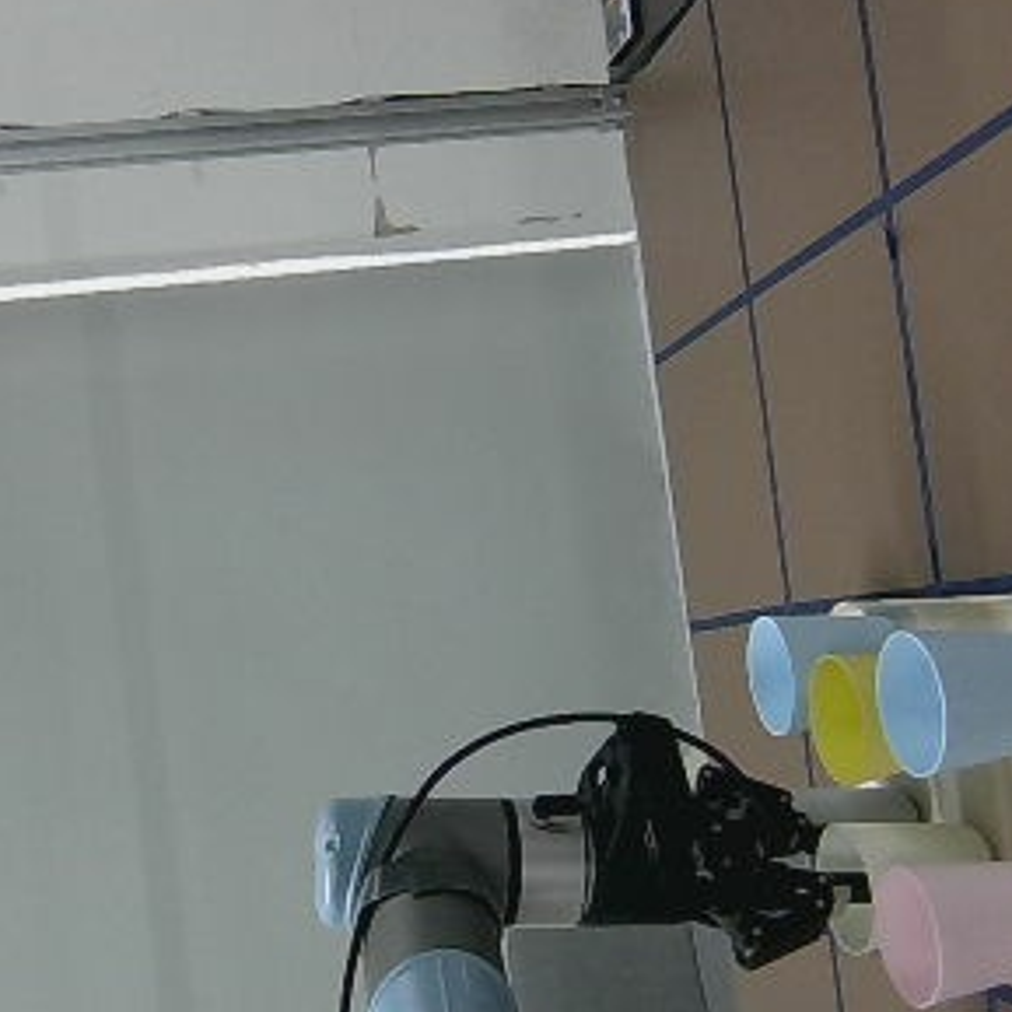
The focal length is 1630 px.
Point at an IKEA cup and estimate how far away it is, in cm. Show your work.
Position in the image: (971, 695)
Endpoints: (975, 632), (975, 761)
Size in the image = 761 − 632 = 129 px
Actual size ≈ 6.6 cm
Distance from the camera = focal length × actual size / size in the image = 1630 × 6.6 / 129 = 83.4 cm
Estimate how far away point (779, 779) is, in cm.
127.0
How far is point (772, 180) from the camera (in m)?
1.15
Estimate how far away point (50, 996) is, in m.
2.56
